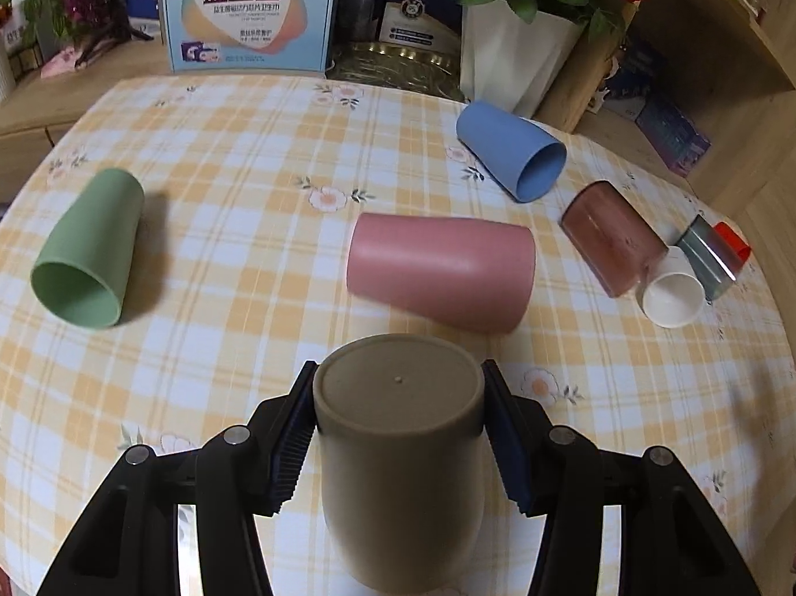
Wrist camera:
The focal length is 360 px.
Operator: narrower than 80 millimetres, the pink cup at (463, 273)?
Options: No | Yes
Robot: Yes
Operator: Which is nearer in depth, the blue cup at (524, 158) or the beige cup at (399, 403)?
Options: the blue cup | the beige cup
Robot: the beige cup
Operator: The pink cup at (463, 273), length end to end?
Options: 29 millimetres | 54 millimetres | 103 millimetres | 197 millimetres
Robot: 103 millimetres
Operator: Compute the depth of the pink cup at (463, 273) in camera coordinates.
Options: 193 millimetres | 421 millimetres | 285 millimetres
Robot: 193 millimetres
